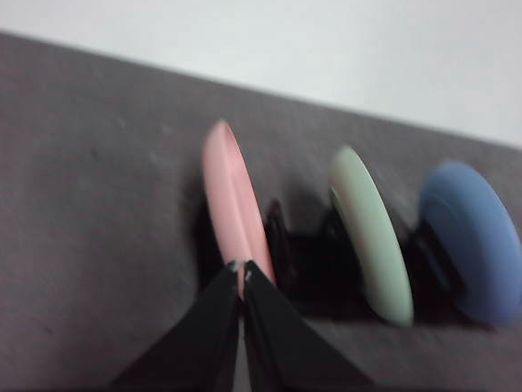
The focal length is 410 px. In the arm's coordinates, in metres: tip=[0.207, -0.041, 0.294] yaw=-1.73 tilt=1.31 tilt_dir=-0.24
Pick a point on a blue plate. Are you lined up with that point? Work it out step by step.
Blue plate: at (463, 209)
Where the gripper would land if lowered vertically: below the image
Offset right in the image ≈ 0.271 m
Offset up in the image ≈ 0.240 m
Image right, in the arm's axes = (cos(yaw), sin(yaw)) = (cos(-1.73), sin(-1.73)) = (-0.159, -0.987)
Image up, in the arm's axes = (-sin(yaw), cos(yaw)) = (0.987, -0.159)
Move = offset right × image right + offset up × image up = 0.271 × (-0.159, -0.987) + 0.240 × (0.987, -0.159) = (0.194, -0.306) m
Target = tip + move = (0.207, -0.041) + (0.194, -0.306) = (0.401, -0.347) m
Distance to move = √(0.194² + (-0.306)²) = 0.362 m
Lined up (within 0.02 m)? 0.362 ≥ 0.02, so no
